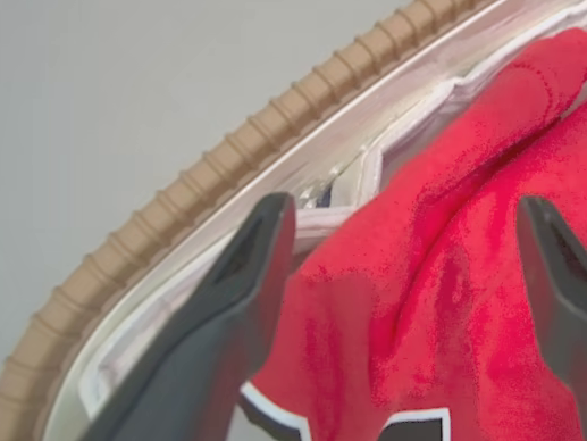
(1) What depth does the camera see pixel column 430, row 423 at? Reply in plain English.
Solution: Somewhere near 5.4 inches.
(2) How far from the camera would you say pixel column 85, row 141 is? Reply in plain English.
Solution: About 11.4 inches from the camera.
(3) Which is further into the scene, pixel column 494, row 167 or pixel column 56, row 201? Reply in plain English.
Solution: Pixel column 56, row 201, it's more distant.
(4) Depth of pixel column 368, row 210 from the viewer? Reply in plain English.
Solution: 5.6 inches, roughly.
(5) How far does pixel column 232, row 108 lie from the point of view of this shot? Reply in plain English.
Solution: The depth is 11.4 inches.
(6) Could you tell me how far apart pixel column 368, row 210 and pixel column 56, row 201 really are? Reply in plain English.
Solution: ~7.7 inches
